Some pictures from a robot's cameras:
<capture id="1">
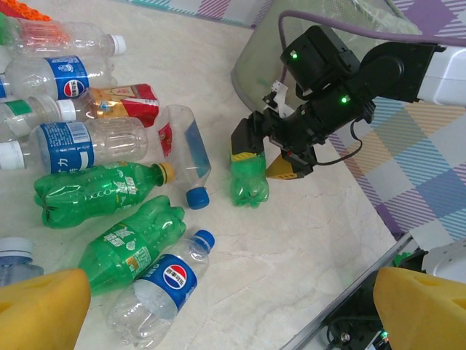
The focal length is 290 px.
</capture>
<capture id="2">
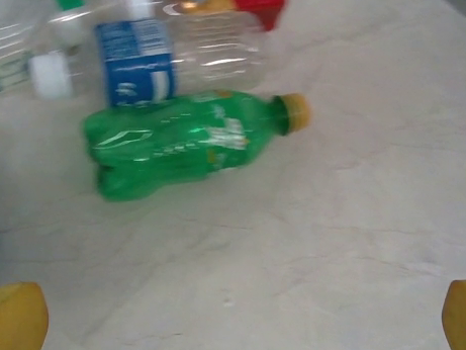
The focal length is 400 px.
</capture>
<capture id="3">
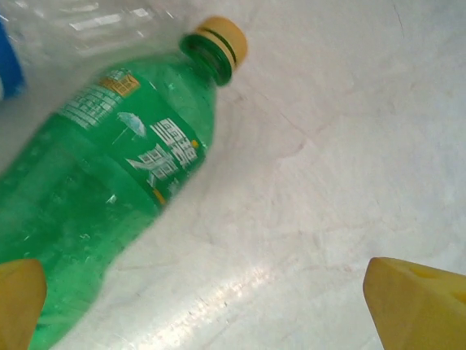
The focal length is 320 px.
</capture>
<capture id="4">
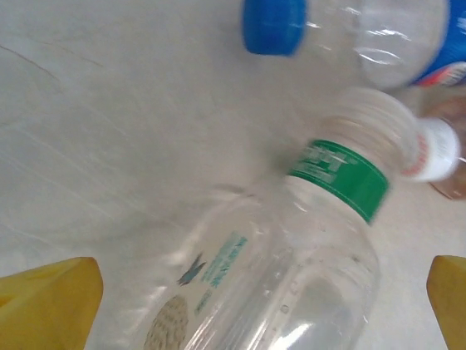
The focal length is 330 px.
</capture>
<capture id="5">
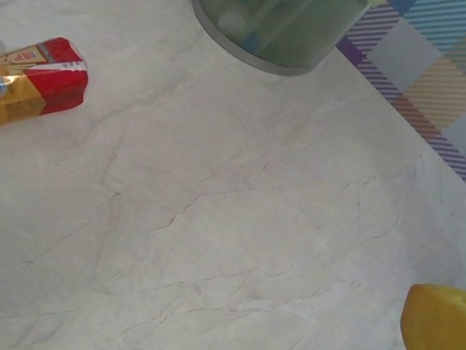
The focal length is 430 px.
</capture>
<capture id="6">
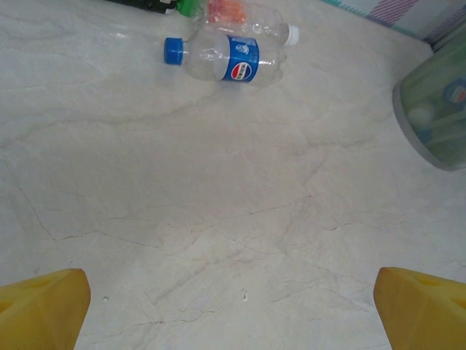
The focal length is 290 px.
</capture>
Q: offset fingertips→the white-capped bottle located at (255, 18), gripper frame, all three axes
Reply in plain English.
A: Relative to the jaws and in their own frame, the white-capped bottle located at (255, 18) is 3.8 cm right, 9.6 cm up and 39.5 cm forward.
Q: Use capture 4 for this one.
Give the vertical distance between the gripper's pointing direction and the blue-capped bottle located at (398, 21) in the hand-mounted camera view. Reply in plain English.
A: On the wrist cam picture, the blue-capped bottle located at (398, 21) is away from where the fingers aim, vertically, by 6.3 cm up.
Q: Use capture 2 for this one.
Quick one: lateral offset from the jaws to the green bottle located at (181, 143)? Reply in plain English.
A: The side-to-side move that centers the gripper on the green bottle located at (181, 143) is 3.7 cm left.
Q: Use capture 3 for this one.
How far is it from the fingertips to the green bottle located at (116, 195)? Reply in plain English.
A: The distance separating the green bottle located at (116, 195) from the fingertips is 4.0 cm.
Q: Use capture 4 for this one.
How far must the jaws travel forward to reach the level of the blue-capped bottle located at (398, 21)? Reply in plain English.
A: The gripper's remaining advance to be level with the blue-capped bottle located at (398, 21) is 6.8 cm.
